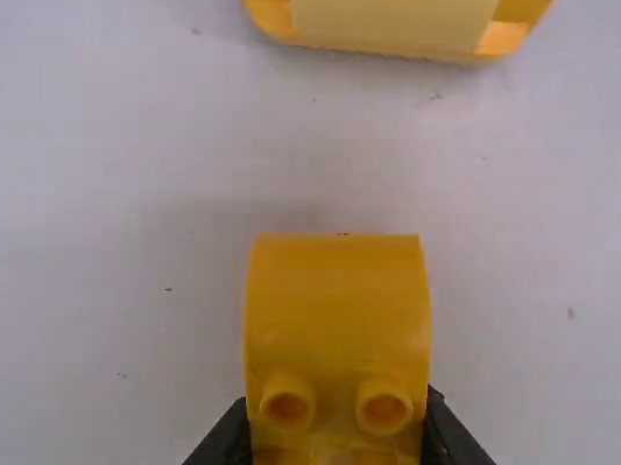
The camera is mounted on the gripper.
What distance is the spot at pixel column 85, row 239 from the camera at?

0.114 meters

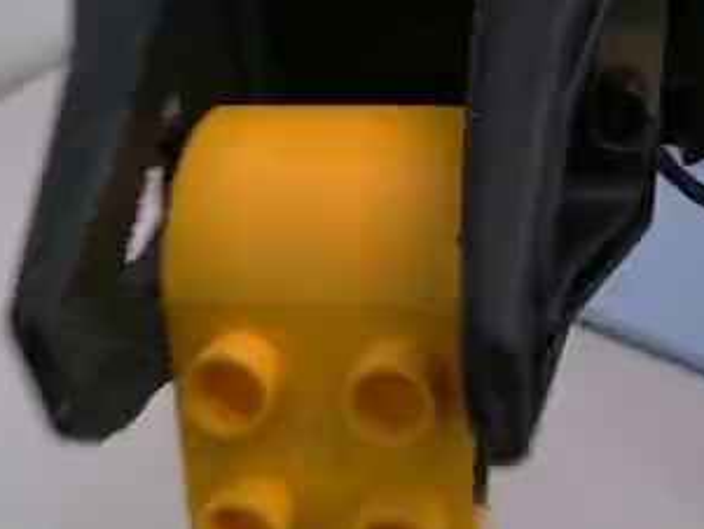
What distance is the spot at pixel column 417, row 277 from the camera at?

0.081 meters

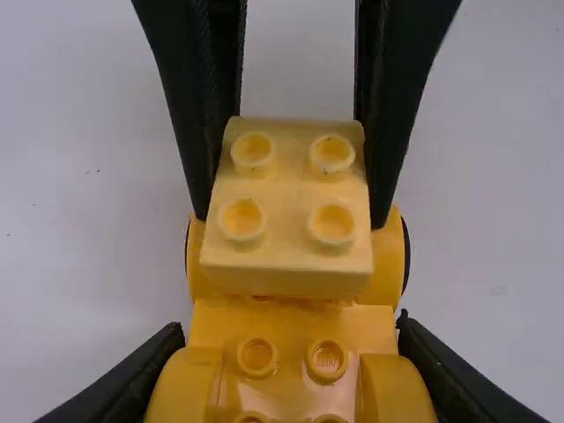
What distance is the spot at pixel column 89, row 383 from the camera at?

0.096 meters

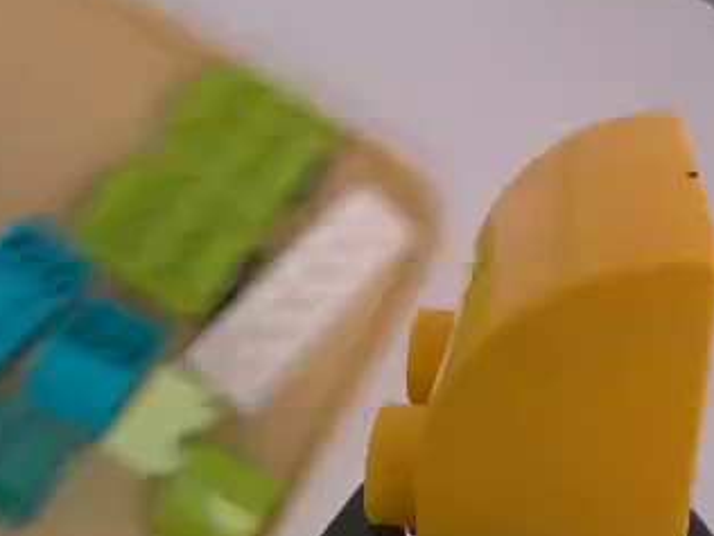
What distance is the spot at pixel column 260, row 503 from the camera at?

0.304 meters

